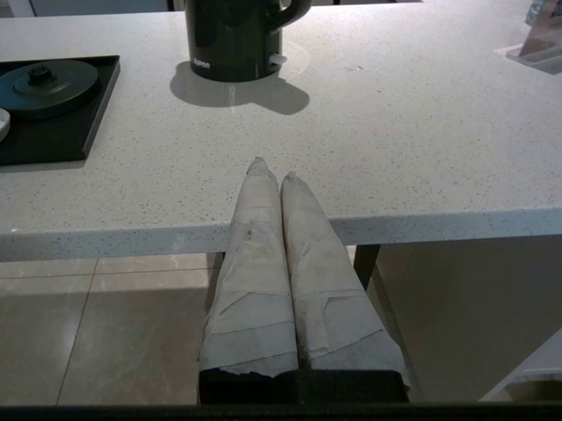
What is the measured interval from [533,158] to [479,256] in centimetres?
40.8

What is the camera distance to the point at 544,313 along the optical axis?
611mm

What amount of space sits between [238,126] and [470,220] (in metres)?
0.253

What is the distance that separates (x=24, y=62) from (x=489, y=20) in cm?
77.7

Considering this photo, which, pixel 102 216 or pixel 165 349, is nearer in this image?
pixel 102 216

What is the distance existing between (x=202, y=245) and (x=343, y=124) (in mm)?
222

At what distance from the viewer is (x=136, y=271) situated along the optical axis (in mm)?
1261

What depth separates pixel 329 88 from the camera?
0.501m

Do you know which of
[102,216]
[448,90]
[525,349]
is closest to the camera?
[102,216]

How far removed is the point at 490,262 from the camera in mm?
728

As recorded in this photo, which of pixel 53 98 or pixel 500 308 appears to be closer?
pixel 53 98

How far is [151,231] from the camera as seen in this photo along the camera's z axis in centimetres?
31.1

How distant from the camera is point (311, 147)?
1.319 ft

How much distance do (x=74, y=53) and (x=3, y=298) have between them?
98.2 centimetres

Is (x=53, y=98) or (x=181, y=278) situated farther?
(x=181, y=278)

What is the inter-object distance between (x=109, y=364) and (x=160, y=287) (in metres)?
0.280

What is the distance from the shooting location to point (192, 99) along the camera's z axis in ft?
1.547

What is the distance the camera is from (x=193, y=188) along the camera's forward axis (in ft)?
1.141

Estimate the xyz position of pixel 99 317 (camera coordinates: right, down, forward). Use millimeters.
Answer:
(-569, 338, 1133)

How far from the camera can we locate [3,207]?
12.58 inches

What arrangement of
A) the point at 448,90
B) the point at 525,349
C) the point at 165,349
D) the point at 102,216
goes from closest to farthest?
the point at 102,216 < the point at 448,90 < the point at 525,349 < the point at 165,349

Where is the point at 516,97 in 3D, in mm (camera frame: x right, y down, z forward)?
(292, -142, 496)

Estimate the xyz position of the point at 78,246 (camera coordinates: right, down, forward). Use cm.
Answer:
(-17.5, 3.1, 31.2)
